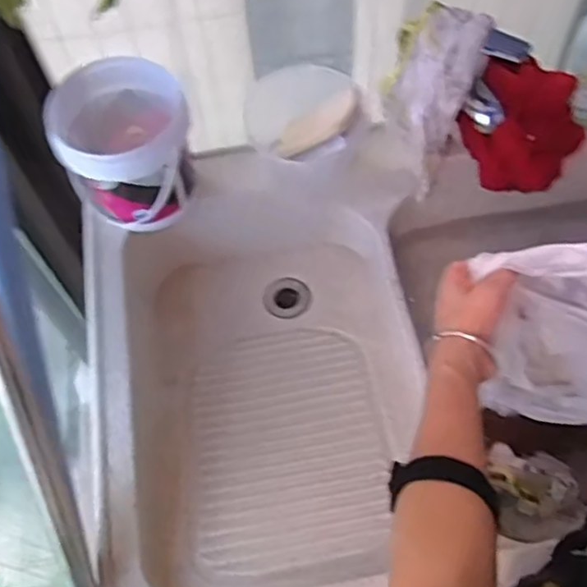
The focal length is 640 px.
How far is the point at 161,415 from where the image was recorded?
0.747m

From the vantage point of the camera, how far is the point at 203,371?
80.0cm

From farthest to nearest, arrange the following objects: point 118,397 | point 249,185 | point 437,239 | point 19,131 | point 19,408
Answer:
point 437,239 > point 249,185 > point 19,131 > point 118,397 > point 19,408

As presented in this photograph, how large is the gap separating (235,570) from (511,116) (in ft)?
1.930

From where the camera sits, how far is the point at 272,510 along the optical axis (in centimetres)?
66.2

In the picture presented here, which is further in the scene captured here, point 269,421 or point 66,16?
point 66,16

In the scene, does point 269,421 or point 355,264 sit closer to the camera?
point 269,421

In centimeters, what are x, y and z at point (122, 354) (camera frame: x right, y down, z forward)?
(-18.8, 7.0, 71.2)

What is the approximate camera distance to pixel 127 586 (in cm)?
57.7

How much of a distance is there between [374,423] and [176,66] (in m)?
0.580

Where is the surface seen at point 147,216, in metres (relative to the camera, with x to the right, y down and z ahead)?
(-0.172, -0.087, 0.782)

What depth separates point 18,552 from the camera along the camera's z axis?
963mm

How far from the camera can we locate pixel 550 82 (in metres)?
0.793

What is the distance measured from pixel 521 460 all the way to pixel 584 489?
0.308 ft

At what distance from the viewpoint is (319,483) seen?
0.681 m

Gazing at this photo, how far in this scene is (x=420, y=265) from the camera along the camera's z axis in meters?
0.941

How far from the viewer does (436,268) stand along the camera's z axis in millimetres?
944

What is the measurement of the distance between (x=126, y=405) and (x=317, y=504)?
0.752 feet

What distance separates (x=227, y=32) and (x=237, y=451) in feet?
1.918

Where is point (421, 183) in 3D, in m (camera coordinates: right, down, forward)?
(0.160, -0.133, 0.815)

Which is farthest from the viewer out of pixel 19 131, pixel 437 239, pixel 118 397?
pixel 437 239

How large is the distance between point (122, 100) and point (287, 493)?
497 mm

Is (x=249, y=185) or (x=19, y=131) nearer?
(x=19, y=131)
